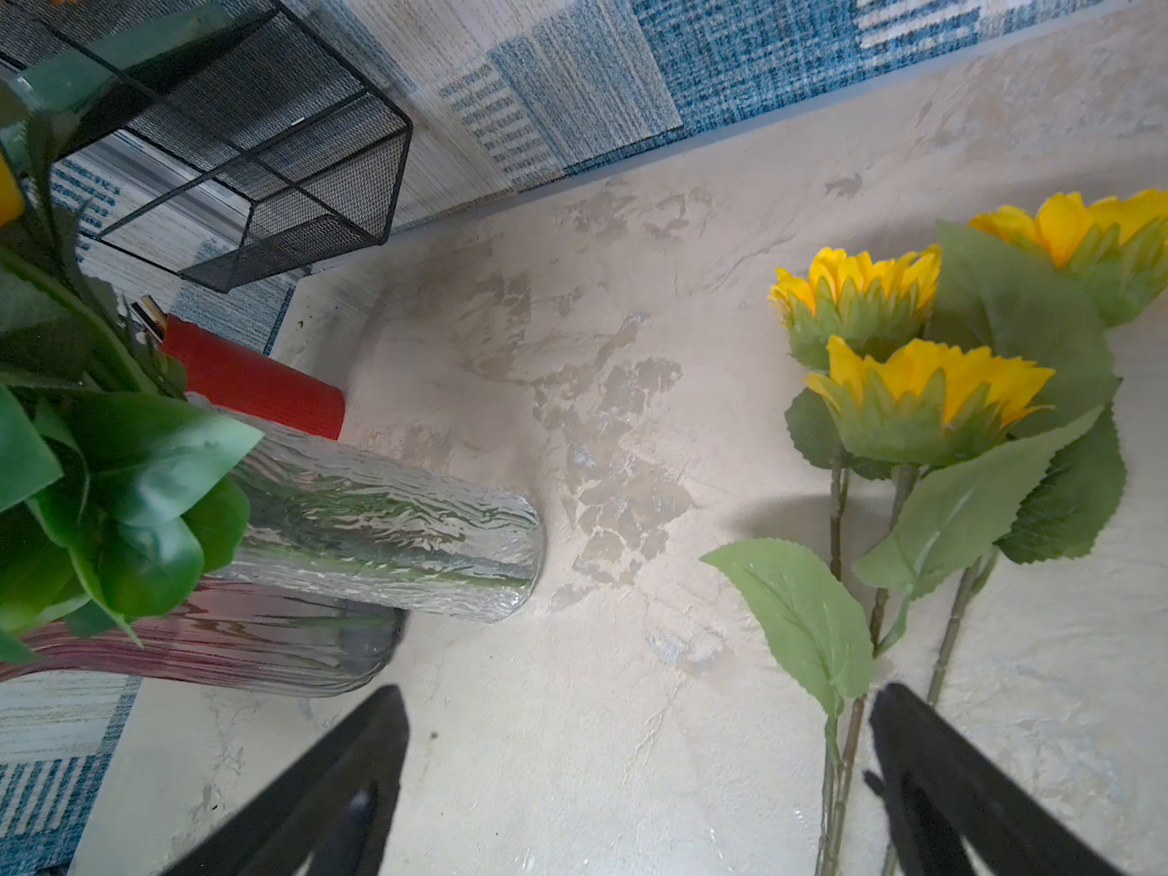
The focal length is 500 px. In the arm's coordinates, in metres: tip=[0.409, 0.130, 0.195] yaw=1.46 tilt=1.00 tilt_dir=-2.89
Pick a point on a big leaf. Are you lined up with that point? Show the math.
Big leaf: pixel (807, 612)
Going straight down, the gripper lands at: (818, 704)
Gap right in the picture: about 0.004 m
Gap up in the picture: about 0.036 m
Picture right, in the arm's axes = (cos(yaw), sin(yaw)) = (cos(1.46), sin(1.46)) = (0.111, 0.994)
Picture up, in the arm's axes = (-sin(yaw), cos(yaw)) = (-0.994, 0.111)
Move = gap right * picture right + gap up * picture up = 0.004 * (0.111, 0.994) + 0.036 * (-0.994, 0.111) = (-0.035, 0.008) m
Target = tip + move = (0.409, 0.130) + (-0.035, 0.008) = (0.374, 0.138) m
Distance to move = sqrt((-0.035)^2 + 0.008^2) = 0.036 m
Lined up (within 0.02 m)? 0.036 >= 0.02, so no
